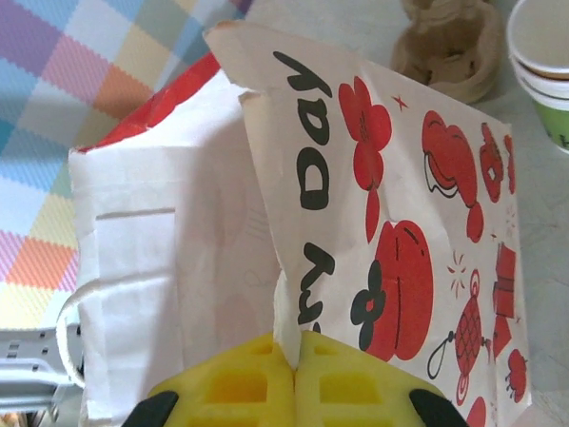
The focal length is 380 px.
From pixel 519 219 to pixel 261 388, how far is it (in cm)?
34.3

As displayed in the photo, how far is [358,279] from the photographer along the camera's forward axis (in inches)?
4.68

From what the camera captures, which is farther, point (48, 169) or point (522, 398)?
point (48, 169)

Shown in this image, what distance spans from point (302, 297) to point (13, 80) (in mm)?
702

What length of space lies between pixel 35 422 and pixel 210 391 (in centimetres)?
89.9

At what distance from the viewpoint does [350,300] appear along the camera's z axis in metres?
0.115

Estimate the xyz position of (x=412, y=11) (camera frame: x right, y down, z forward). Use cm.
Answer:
(14.4, -22.7, 41.5)

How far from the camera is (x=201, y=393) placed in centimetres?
6.4

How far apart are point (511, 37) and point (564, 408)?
270 mm

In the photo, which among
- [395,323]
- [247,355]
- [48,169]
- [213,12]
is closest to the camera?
[247,355]

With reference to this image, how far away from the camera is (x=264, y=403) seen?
61 millimetres

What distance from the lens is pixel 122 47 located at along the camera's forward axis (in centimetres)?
68.8

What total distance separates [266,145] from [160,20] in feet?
2.518

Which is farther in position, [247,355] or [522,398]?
[522,398]

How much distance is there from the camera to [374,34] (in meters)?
0.520

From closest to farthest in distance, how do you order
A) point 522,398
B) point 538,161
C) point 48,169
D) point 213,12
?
point 522,398, point 538,161, point 48,169, point 213,12

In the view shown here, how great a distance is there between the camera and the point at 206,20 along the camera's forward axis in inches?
31.03

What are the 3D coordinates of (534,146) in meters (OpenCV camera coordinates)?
(0.234, -0.063, 0.345)

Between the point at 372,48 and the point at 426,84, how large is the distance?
0.134 meters

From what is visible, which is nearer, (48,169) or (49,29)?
(49,29)

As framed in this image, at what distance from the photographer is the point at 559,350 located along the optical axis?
0.288 m

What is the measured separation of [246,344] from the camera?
8.2 cm

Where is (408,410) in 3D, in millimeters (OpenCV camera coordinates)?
(19, 31, 58)
